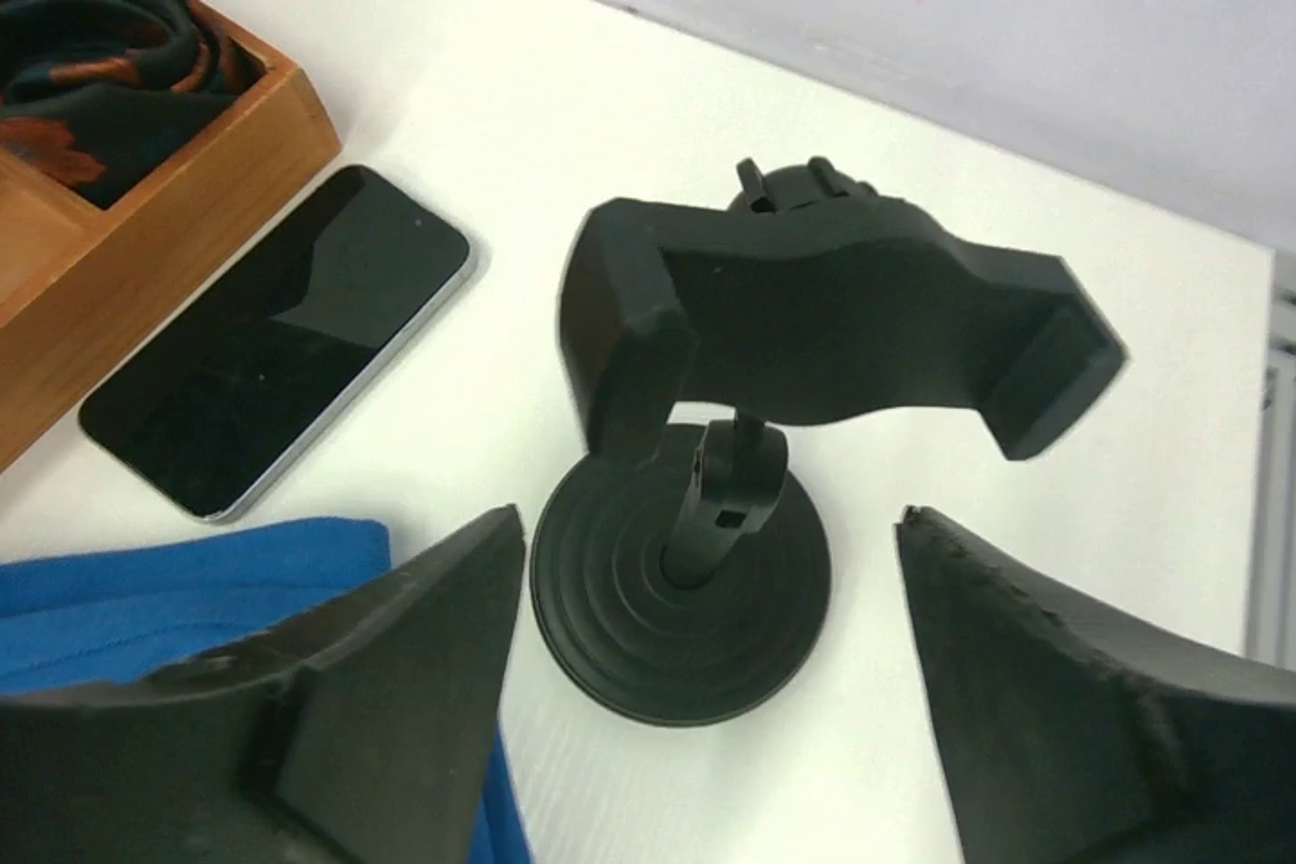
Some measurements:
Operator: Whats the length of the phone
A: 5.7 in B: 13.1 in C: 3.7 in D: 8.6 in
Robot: A: 5.7 in
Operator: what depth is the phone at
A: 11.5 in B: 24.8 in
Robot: A: 11.5 in
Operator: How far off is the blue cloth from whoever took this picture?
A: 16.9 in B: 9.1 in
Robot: B: 9.1 in
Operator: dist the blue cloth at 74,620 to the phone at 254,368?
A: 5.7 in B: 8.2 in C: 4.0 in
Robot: C: 4.0 in
